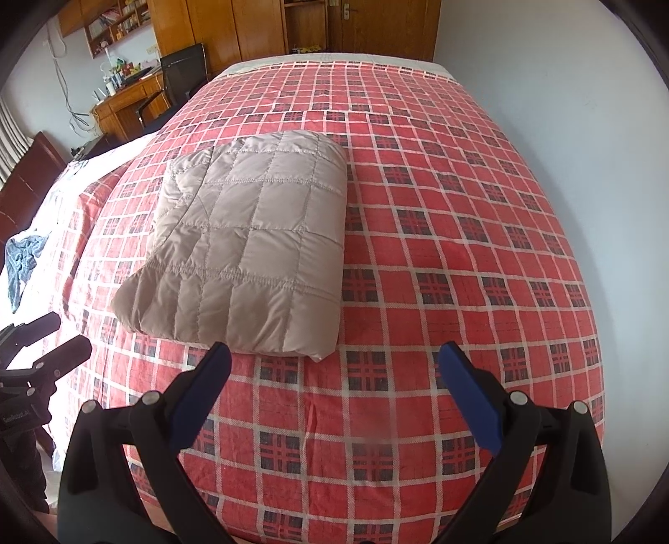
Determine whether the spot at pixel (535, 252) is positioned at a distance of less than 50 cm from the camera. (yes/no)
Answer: Yes.
